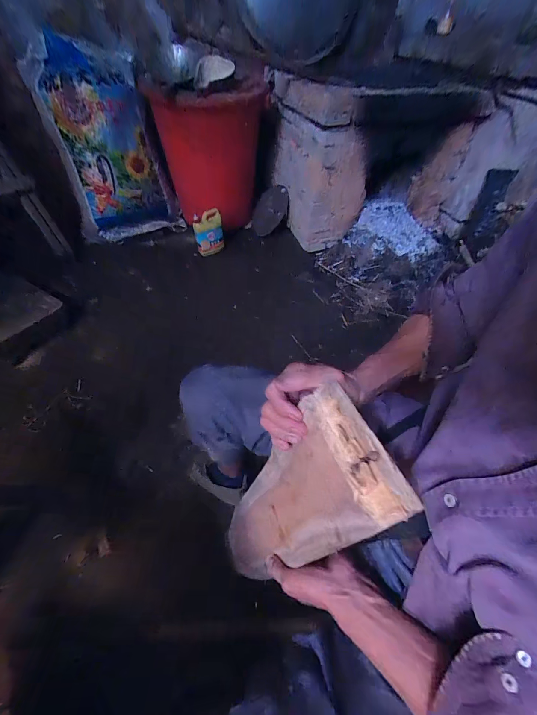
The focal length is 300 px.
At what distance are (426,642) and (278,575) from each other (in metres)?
0.180

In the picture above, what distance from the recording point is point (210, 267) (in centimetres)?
157.0

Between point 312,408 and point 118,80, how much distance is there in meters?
1.836

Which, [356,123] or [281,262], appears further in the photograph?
[281,262]

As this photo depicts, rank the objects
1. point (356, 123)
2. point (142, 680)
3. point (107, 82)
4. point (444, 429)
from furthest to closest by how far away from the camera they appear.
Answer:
point (107, 82) > point (356, 123) > point (142, 680) > point (444, 429)

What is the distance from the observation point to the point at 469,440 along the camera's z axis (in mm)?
262

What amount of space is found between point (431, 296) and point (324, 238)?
58.3 cm

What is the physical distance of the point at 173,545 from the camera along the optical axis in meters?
0.921

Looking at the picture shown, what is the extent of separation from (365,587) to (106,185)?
1905mm

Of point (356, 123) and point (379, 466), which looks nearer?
point (379, 466)

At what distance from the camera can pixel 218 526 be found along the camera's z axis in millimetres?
975

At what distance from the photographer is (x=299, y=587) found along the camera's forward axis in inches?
14.63

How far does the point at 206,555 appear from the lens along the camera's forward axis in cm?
93.6

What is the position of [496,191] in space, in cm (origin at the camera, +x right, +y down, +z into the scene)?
(104.8, -76.3, 135.7)

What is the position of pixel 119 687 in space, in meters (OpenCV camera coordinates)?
(-0.271, 0.600, 0.537)

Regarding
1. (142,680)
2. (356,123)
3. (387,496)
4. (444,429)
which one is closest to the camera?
(387,496)

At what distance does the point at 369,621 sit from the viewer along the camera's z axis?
32.1 centimetres

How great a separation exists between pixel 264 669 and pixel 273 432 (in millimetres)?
586

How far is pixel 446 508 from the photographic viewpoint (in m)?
0.258

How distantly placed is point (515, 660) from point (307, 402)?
27.2cm

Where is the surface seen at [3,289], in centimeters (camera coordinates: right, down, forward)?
(-99.7, -25.5, 111.0)

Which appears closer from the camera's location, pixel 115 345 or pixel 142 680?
pixel 142 680

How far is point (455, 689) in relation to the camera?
24.6 cm
